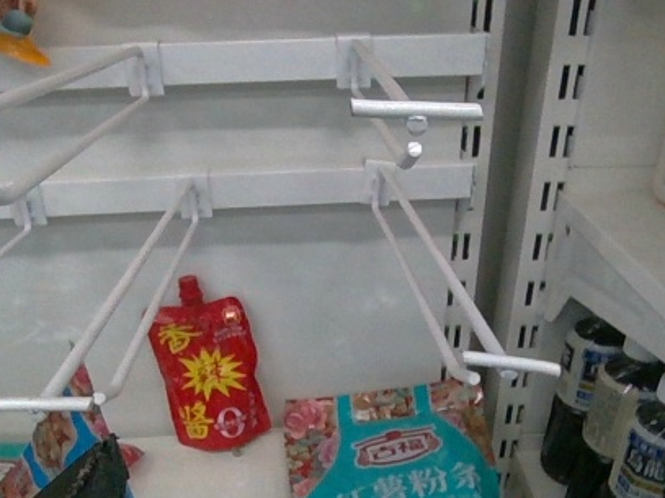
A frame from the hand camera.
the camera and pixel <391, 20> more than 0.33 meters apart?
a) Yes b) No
a
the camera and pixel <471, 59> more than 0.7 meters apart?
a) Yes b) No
b
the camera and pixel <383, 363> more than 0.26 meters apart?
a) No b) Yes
b
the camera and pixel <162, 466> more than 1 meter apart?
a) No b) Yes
a
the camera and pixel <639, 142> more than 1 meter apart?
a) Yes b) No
b
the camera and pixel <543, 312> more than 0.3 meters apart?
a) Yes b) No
a
